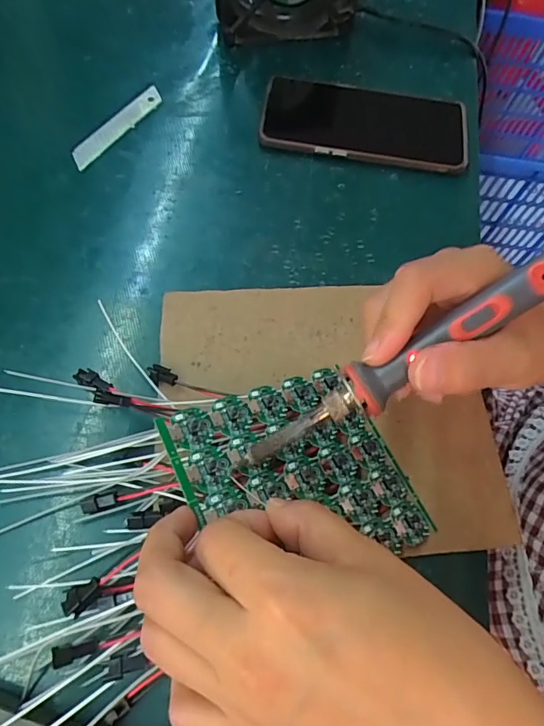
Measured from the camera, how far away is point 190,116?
1.231 ft

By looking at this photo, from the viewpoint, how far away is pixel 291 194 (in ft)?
1.148

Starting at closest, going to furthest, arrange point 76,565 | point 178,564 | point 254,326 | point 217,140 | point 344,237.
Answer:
point 178,564 < point 76,565 < point 254,326 < point 344,237 < point 217,140

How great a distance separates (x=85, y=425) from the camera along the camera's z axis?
0.880ft

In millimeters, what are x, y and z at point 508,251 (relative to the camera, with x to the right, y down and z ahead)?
(513, -242, 1004)

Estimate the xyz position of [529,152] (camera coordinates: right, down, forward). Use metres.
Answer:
(0.700, -0.573, 1.257)

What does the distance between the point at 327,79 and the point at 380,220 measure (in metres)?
0.150

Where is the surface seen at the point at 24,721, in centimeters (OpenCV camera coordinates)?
(-10.5, 15.3, 19.7)

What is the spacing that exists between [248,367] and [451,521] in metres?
0.144

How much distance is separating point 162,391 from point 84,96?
0.301 meters

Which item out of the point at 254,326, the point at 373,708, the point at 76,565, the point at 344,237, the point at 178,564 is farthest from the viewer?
the point at 344,237

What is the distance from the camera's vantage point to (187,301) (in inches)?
11.96

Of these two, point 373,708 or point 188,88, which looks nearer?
point 373,708

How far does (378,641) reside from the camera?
13.7 centimetres

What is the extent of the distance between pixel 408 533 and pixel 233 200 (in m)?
0.253

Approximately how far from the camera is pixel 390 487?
0.253m

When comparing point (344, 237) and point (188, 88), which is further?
point (188, 88)

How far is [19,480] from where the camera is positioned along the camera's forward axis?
0.826ft

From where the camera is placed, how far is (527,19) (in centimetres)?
96.7

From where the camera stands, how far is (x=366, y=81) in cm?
39.8

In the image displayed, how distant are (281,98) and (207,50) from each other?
0.279 ft

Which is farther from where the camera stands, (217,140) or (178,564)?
(217,140)

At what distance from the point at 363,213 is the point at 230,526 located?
0.843 feet
